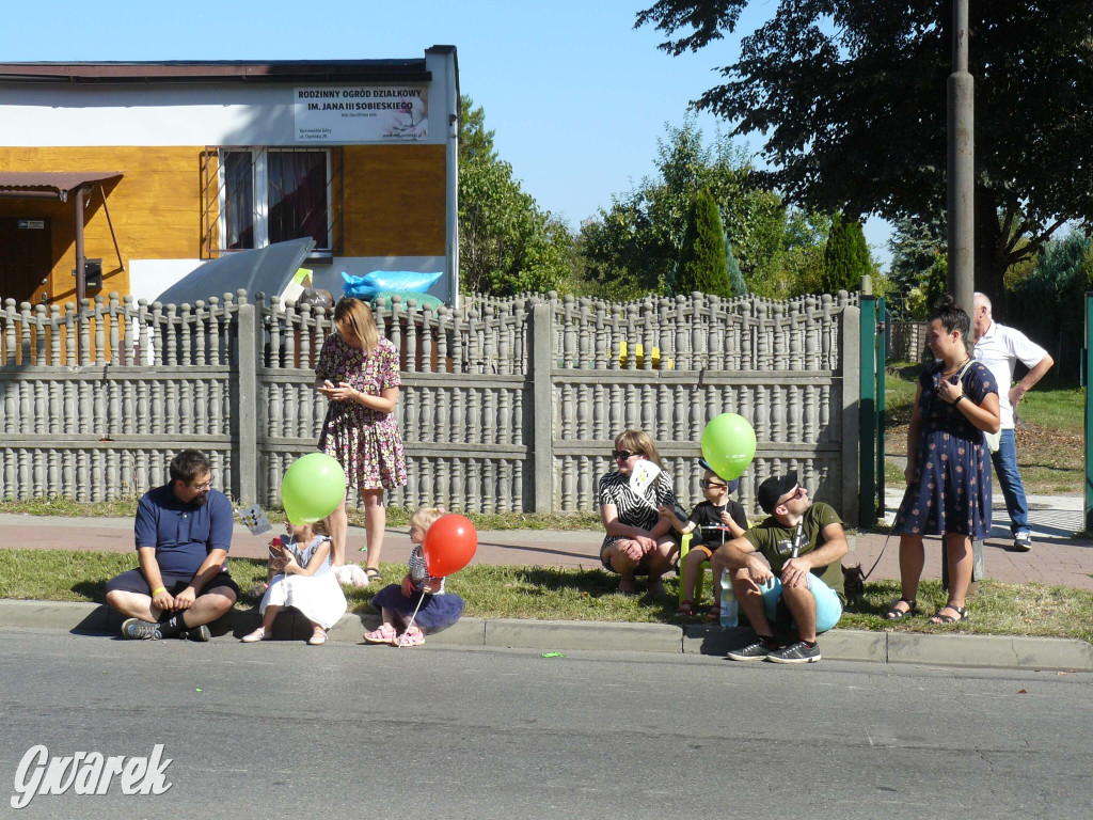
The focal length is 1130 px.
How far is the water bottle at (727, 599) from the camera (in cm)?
673.4
